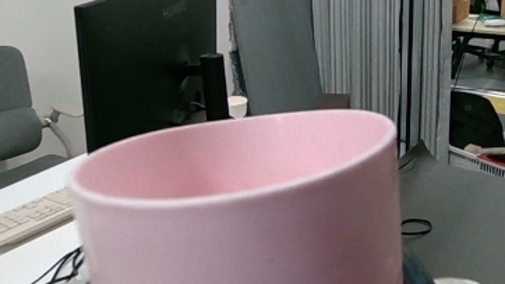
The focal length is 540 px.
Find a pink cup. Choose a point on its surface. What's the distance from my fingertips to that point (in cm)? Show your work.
Where the fingertips would meet: pixel (272, 268), depth: about 16.4 cm
Pink cup: pixel (240, 238), depth: about 9.2 cm
Ahead = object depth - fingertip depth = 9.2 - 16.4 = -7.2 cm
Right of the fingertips: about -0.1 cm
Down from the fingertips: about -3.2 cm
Distance = sqrt(ahead^2 + right^2 + down^2) = sqrt((-7.2)^2 + (-0.1)^2 + (-3.2)^2) = 7.9 cm
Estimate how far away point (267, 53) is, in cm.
245.1
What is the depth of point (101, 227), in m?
0.096
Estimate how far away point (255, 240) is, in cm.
9.3
